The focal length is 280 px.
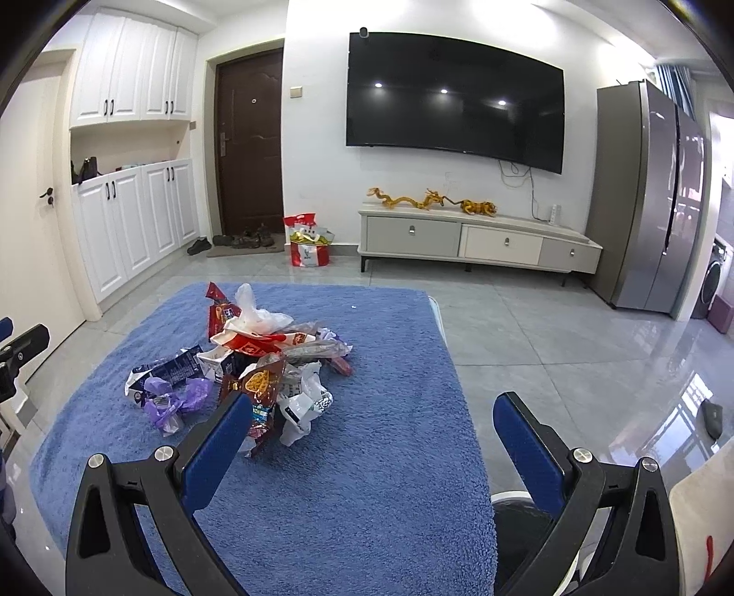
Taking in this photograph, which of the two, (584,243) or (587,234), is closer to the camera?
(584,243)

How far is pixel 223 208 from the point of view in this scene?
2.553 m

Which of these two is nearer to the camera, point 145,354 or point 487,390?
point 145,354

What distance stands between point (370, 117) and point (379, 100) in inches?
5.17

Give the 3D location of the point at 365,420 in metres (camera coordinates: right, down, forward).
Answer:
(-0.007, 0.119, 0.296)

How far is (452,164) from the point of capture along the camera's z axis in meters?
1.685

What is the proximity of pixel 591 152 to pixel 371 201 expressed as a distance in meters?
1.841

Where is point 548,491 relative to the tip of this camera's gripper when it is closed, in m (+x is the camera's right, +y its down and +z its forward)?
(0.050, 0.016, -0.071)

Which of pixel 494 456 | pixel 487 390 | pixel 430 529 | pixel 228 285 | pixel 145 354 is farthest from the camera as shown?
pixel 487 390

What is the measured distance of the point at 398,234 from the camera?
1690mm

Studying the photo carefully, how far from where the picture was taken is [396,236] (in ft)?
5.573

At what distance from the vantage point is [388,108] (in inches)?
57.90

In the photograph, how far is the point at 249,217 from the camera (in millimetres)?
2591

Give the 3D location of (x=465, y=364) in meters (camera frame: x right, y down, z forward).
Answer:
(0.367, 0.207, 1.068)

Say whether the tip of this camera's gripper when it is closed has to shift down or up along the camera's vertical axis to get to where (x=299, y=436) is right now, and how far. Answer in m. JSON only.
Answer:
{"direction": "down", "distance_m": 0.080}

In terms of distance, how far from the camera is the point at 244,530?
17.3cm

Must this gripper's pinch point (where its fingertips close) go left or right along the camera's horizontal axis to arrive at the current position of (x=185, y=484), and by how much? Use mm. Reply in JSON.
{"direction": "left", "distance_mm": 52}

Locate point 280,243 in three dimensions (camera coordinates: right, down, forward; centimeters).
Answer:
(-80.5, -60.8, 235.6)

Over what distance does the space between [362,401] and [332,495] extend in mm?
123

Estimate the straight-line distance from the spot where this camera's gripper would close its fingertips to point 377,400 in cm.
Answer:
20.3

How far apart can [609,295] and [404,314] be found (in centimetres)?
197.0

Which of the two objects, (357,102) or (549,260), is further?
(549,260)

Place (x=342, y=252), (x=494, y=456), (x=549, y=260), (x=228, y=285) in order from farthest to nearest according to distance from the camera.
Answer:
(x=342, y=252) > (x=549, y=260) > (x=494, y=456) > (x=228, y=285)

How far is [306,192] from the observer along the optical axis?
6.146 ft

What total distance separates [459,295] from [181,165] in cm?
265.6

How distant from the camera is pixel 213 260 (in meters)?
2.135

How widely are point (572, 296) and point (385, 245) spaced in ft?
4.542
